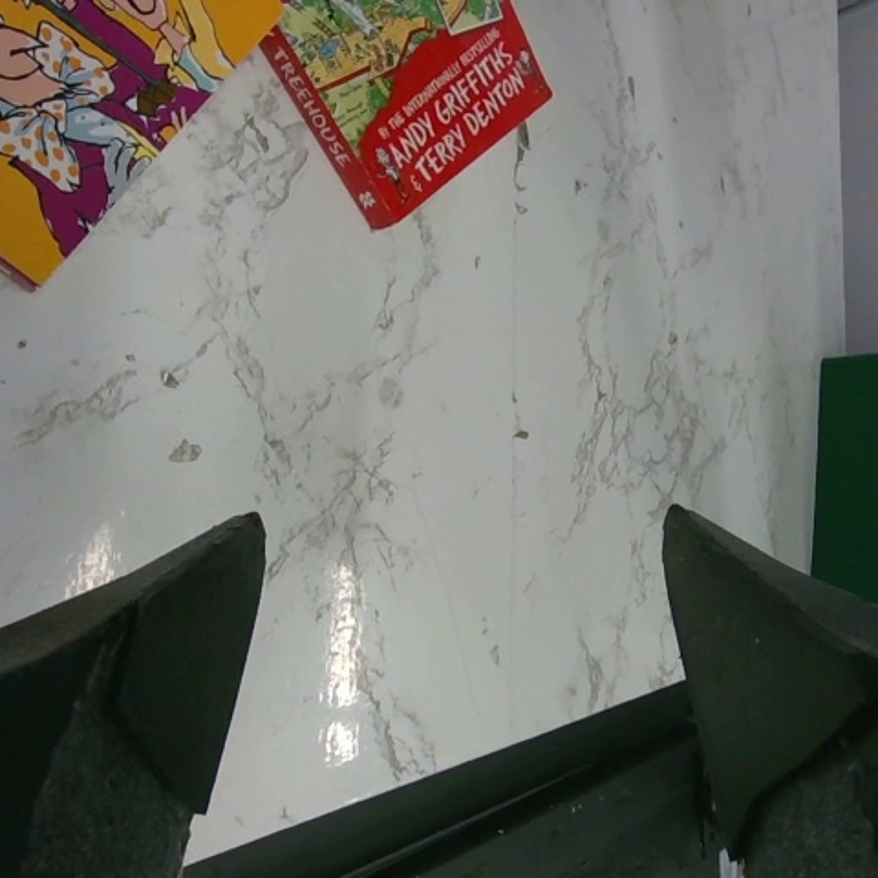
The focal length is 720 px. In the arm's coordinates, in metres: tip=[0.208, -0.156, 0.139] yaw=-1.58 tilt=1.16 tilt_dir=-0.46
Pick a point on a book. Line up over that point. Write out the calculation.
Book: at (408, 86)
Where the gripper would land: (189, 523)
Gap right in the picture: about 0.076 m
Gap up in the picture: about 0.179 m
Picture right, in the arm's axes = (cos(yaw), sin(yaw)) = (cos(-1.58), sin(-1.58)) = (-0.009, -1.000)
Picture up, in the arm's axes = (-sin(yaw), cos(yaw)) = (1.000, -0.009)
Move = gap right * picture right + gap up * picture up = 0.076 * (-0.009, -1.000) + 0.179 * (1.000, -0.009) = (0.178, -0.078) m
New position = tip + move = (0.208, -0.156) + (0.178, -0.078) = (0.386, -0.234) m
Length of the move = sqrt(0.178^2 + (-0.078)^2) = 0.194 m
Already lined up (within 0.02 m)? 0.194 >= 0.02, so no
